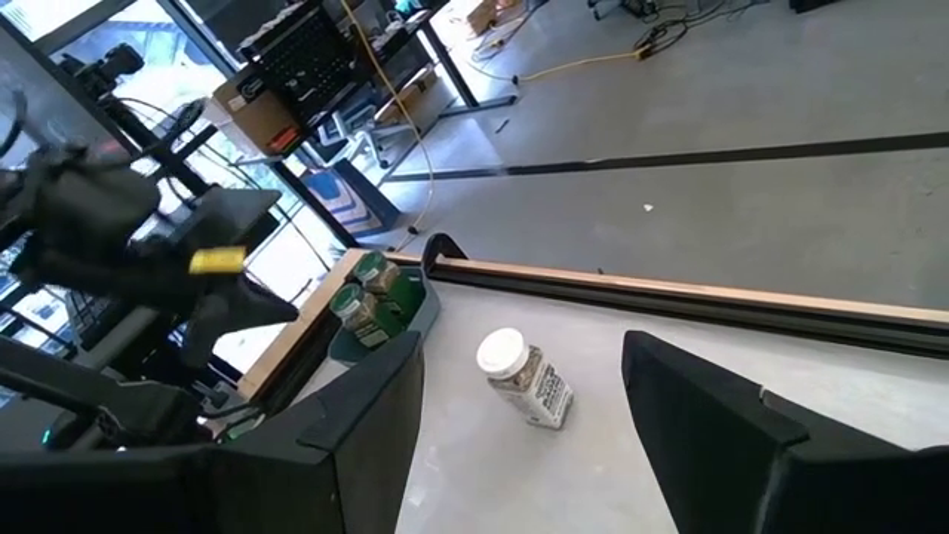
What distance along the pointing axis separates the jaws from the toppled white-lidded spice jar near <525, 380> (millimeters)? 253
